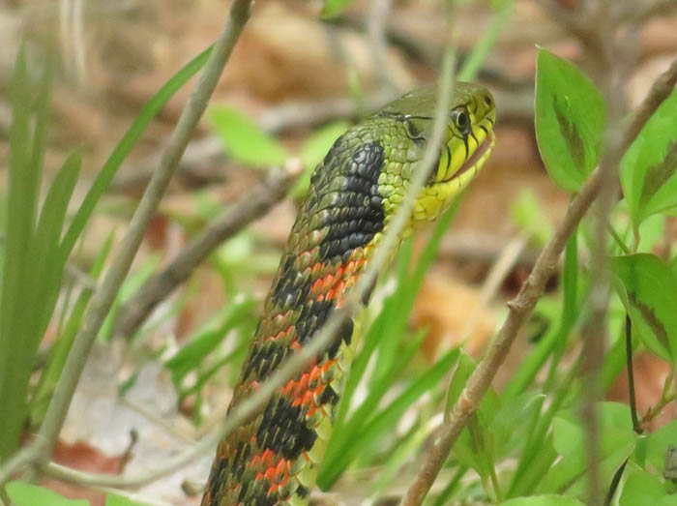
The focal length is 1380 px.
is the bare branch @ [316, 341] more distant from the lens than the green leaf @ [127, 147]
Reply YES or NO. NO
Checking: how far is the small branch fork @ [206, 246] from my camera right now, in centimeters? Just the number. 39
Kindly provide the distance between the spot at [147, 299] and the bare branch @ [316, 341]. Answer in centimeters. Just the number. 16
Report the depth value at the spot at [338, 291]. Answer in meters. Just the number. 0.29
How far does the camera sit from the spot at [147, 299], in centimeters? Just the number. 39
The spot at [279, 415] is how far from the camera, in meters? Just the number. 0.28
